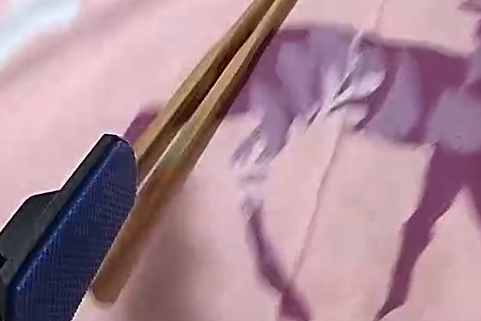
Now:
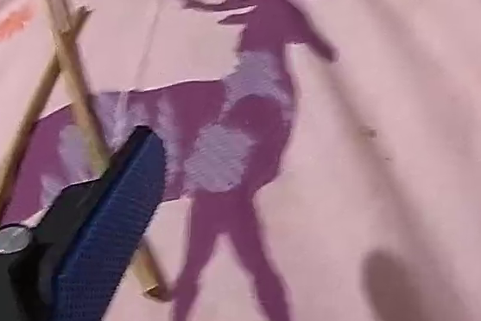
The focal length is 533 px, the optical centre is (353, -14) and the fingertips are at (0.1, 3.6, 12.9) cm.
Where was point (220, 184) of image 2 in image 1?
[460, 146]
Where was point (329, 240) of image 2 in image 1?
out of view
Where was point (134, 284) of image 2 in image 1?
[356, 216]
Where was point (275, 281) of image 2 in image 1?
out of view
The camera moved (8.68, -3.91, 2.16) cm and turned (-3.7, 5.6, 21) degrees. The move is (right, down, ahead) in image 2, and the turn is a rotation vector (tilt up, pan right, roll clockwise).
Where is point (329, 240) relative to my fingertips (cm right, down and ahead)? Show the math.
Same point in image 1: out of view, so can't triangulate
Depth by eye: about 15.7 cm
Right of the camera: about -0.8 cm
Down from the camera: about 8.1 cm
From the fingertips = (right, down, depth) - fingertips = (-0.8, 8.1, 15.7) - (0.1, 3.6, 12.9) = (-0.9, 4.5, 2.8) cm
Between the fingers? no
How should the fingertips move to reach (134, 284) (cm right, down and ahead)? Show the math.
Same point in image 1: (356, 216)
Lens distortion: too large to triangulate
Depth by eye: about 15.3 cm
Right of the camera: about -7.6 cm
Down from the camera: about 10.3 cm
From the fingertips = (right, down, depth) - fingertips = (-7.6, 10.3, 15.3) - (0.1, 3.6, 12.9) = (-7.7, 6.7, 2.4) cm
Between the fingers? no
